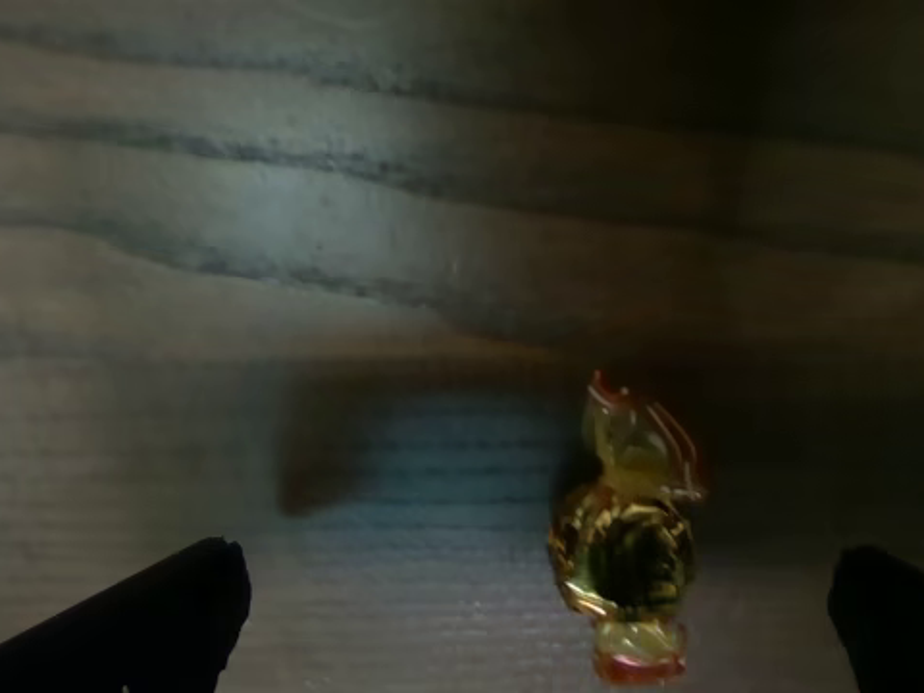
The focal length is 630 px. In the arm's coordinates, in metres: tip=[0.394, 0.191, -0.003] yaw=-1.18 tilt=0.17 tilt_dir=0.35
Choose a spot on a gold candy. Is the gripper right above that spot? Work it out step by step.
Gold candy: pixel (618, 538)
Spot straight below the gripper: (547, 544)
Error right in the picture ~ 0.010 m
Error up in the picture ~ 0.003 m
Picture right, in the arm's axes = (cos(yaw), sin(yaw)) = (cos(-1.18), sin(-1.18)) = (0.381, -0.925)
Picture up, in the arm's axes = (-sin(yaw), cos(yaw)) = (0.925, 0.381)
Move = error right * picture right + error up * picture up = 0.010 * (0.381, -0.925) + 0.003 * (0.925, 0.381) = (0.007, -0.008) m
Target = tip + move = (0.394, 0.191) + (0.007, -0.008) = (0.401, 0.183) m
Length of the move = sqrt(0.007**2 + (-0.008)**2) = 0.011 m
Lined up (within 0.02 m)? 0.011 < 0.02, so yes
